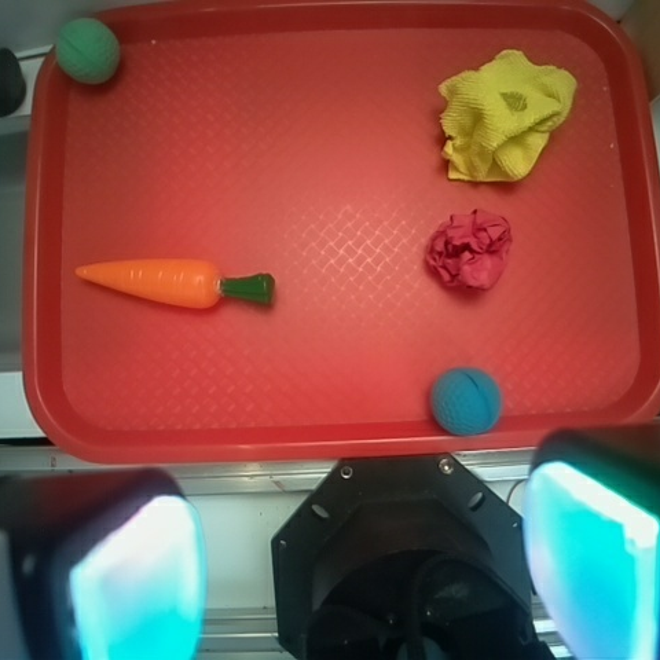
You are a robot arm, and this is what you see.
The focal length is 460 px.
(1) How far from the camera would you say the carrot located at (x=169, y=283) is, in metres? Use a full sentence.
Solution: Looking through the camera, the carrot located at (x=169, y=283) is about 0.264 metres away.
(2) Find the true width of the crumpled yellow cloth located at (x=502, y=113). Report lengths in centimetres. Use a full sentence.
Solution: The width across the crumpled yellow cloth located at (x=502, y=113) works out to 7.8 centimetres.
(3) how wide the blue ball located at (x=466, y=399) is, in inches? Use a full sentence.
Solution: The estimated width of the blue ball located at (x=466, y=399) is 1.6 inches.
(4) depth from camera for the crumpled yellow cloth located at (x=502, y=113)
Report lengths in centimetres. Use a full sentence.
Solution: Measured from the camera, the crumpled yellow cloth located at (x=502, y=113) is 26.2 centimetres away.
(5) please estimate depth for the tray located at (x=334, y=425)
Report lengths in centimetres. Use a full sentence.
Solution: The z-distance from the camera to the tray located at (x=334, y=425) is 28.0 centimetres.
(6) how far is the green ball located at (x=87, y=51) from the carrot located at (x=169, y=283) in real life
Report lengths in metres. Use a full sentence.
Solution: The distance from the carrot located at (x=169, y=283) to the green ball located at (x=87, y=51) is 0.156 metres.
